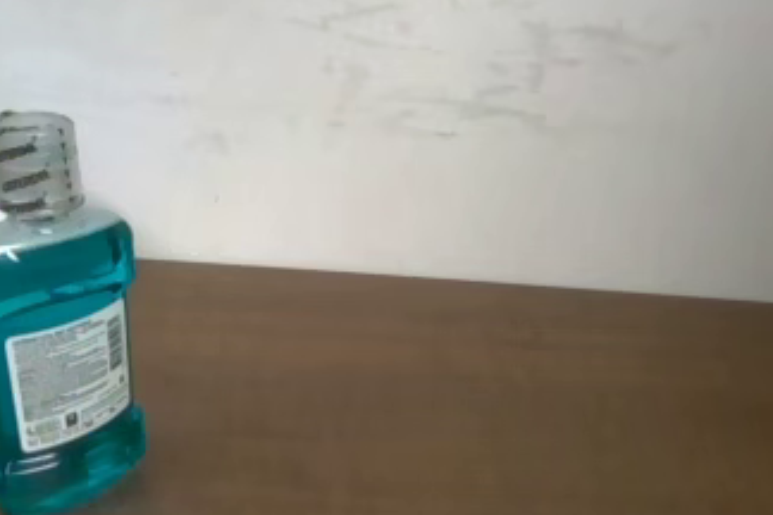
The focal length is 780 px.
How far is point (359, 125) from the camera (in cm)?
58.5
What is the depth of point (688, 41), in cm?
55.1
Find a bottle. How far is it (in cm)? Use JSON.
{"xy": [44, 268], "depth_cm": 30.5}
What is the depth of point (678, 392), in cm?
49.5
